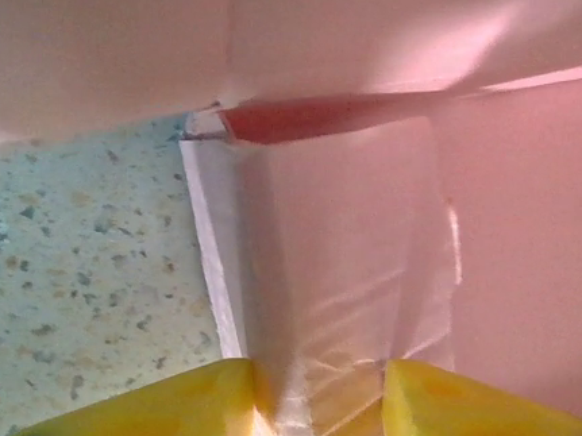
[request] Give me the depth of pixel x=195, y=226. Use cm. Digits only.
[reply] 11.7
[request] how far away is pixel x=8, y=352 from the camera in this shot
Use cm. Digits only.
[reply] 10.7
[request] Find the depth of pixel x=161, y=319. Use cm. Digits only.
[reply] 11.8
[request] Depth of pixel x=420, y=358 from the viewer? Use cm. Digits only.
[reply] 9.6
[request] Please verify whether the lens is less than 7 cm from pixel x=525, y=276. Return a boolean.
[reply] False
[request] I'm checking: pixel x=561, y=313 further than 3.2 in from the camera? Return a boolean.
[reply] True
